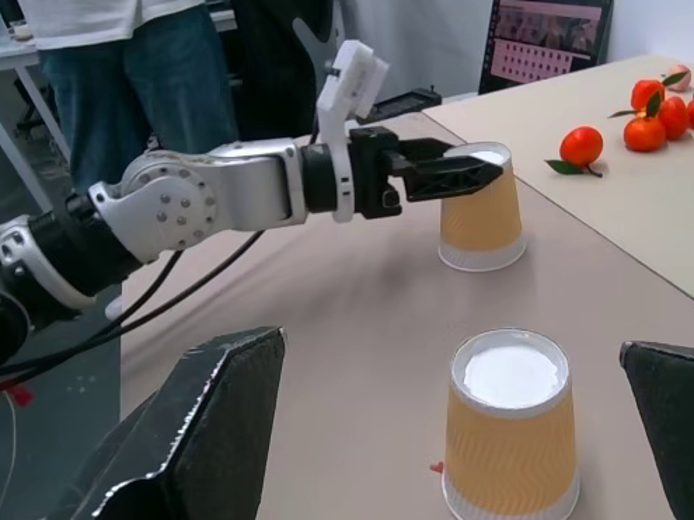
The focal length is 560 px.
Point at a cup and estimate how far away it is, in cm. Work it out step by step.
Location: (511, 481)
Endpoints: (447, 435), (574, 435)
Span in pixels = 574 - 447 = 127 px
True span ≈ 5.7 cm
Depth = focal length · true span / span in pixels = 560 · 5.7 / 127 = 25.1 cm
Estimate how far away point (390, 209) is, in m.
0.409
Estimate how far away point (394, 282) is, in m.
0.447
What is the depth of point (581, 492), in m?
0.280
